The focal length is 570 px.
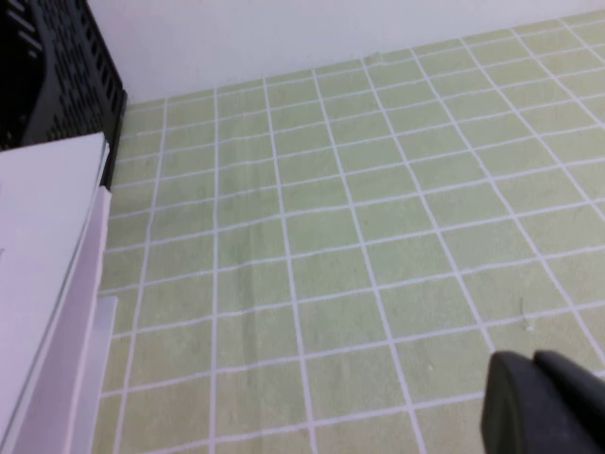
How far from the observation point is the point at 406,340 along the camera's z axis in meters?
0.297

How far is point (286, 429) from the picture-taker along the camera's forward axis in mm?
270

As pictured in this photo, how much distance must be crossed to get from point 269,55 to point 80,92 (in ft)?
0.577

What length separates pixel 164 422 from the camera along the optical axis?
11.05 inches

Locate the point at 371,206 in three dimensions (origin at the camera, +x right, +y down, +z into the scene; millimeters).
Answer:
(51, -18, 374)

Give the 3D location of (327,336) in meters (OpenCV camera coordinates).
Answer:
(0.017, 0.055, 0.305)

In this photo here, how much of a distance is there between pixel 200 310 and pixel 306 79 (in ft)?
0.843

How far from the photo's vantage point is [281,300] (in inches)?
12.85

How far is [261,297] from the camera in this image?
33.0cm

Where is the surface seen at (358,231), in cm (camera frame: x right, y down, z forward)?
(4.0, -0.1, 35.9)

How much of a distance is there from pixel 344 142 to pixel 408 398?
21.4 cm

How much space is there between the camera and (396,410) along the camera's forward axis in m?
0.270

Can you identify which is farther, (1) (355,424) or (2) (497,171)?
(2) (497,171)

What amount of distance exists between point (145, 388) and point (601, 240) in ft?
0.871

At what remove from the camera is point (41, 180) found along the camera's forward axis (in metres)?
0.242

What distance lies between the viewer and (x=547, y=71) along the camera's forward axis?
0.460m

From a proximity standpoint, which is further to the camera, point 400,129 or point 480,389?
point 400,129

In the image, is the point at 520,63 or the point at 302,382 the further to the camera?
the point at 520,63

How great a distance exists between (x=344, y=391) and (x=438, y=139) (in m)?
0.214

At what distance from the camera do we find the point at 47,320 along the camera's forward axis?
18.4cm

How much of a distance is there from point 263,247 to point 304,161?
0.293 feet
